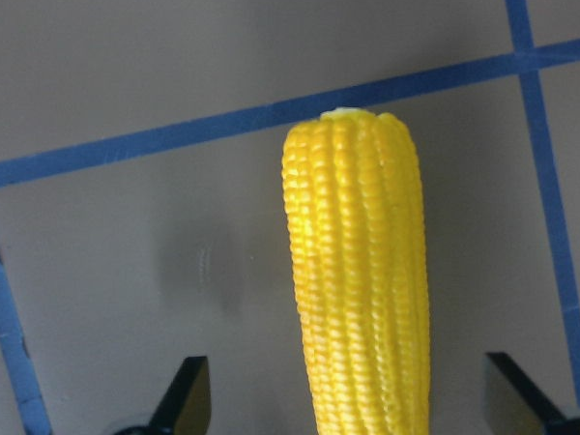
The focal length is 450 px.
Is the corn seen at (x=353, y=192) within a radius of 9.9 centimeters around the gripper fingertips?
yes
